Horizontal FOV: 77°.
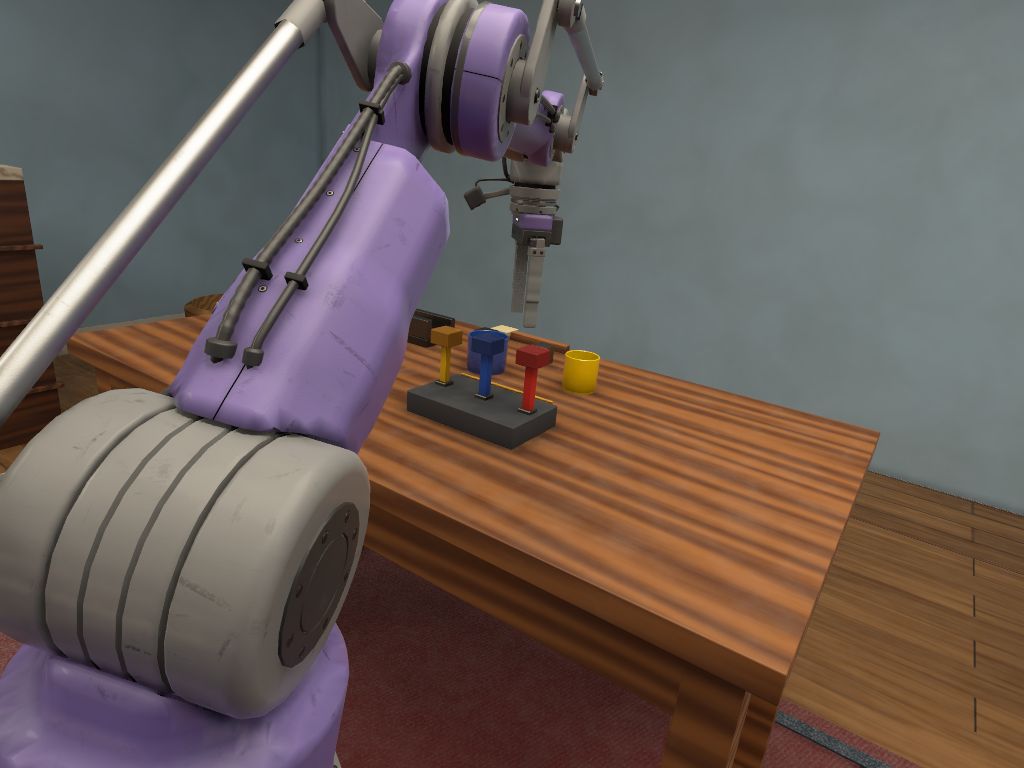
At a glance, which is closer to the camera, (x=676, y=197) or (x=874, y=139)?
(x=874, y=139)

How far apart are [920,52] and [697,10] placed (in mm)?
911

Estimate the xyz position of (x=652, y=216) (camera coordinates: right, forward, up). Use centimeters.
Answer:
(68.6, 311.7, 81.8)

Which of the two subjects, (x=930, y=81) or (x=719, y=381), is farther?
(x=719, y=381)

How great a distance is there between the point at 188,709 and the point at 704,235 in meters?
3.050

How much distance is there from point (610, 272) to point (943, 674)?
7.251 ft

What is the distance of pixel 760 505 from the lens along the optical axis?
31.47 inches

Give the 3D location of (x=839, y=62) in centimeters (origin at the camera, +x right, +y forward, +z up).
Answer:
(130.3, 254.1, 127.9)

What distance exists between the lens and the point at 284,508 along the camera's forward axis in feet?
0.761

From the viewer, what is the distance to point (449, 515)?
0.716 meters

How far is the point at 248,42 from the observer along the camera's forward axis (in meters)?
3.716

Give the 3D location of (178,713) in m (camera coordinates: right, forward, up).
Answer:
(-0.126, 0.241, -0.124)

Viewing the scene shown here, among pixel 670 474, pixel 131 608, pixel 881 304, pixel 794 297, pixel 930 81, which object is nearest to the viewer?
pixel 131 608

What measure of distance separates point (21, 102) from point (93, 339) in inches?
101.46

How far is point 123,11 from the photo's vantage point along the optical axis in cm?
316.4

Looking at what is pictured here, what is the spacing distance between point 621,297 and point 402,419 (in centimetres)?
251.2

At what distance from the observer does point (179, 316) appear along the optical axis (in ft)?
12.441

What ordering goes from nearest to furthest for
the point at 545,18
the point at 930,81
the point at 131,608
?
the point at 131,608 → the point at 545,18 → the point at 930,81

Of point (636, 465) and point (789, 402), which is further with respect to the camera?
point (789, 402)

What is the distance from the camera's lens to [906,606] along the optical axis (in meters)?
1.915

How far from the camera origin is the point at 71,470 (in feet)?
0.768

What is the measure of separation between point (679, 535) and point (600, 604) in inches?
5.78

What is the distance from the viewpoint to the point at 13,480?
232mm
